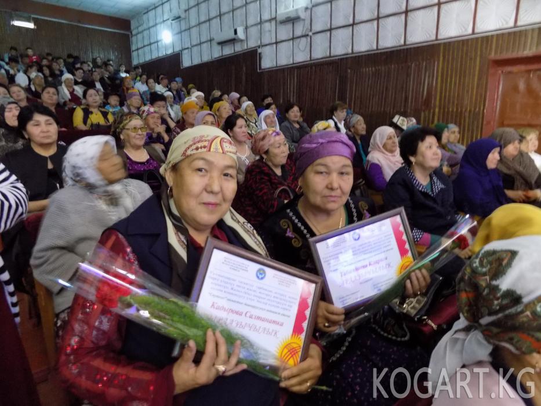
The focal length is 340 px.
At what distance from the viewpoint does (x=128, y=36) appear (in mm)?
17078

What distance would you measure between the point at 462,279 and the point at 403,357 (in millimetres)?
638

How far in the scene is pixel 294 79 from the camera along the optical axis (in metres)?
9.45

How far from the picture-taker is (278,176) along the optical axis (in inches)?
126

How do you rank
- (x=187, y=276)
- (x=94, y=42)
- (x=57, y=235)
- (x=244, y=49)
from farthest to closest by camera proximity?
(x=94, y=42)
(x=244, y=49)
(x=57, y=235)
(x=187, y=276)

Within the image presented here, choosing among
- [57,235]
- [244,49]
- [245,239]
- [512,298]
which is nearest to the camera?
[512,298]

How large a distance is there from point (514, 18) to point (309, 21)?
451 centimetres

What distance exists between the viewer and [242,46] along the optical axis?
10836 millimetres

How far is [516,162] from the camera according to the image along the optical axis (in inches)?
158

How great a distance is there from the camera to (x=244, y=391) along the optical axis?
102 centimetres

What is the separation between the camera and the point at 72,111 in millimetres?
7297

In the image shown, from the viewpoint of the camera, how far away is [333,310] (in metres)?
1.30

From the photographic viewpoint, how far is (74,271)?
1.40m

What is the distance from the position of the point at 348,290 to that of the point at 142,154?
2.57 metres

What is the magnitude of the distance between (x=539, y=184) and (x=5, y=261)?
17.4 feet

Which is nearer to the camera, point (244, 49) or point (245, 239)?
point (245, 239)

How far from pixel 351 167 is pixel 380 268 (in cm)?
56

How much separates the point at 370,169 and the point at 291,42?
6.65m

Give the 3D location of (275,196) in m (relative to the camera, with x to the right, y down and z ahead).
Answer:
(0.04, -0.06, 2.84)

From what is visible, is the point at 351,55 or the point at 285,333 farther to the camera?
the point at 351,55

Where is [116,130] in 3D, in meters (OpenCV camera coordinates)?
(-1.50, -0.71, 3.32)

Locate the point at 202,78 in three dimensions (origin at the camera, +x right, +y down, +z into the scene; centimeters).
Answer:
(-257, -472, 1292)

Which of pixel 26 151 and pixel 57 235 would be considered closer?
pixel 57 235
